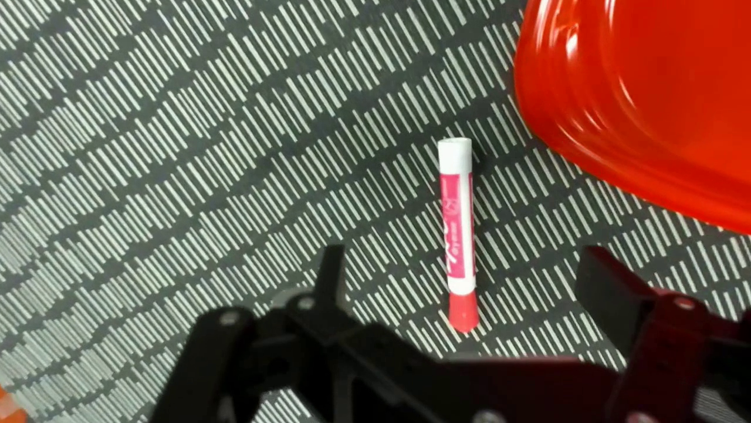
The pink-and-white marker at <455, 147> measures 16 millimeters across.
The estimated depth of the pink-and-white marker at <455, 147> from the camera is 234 millimeters.
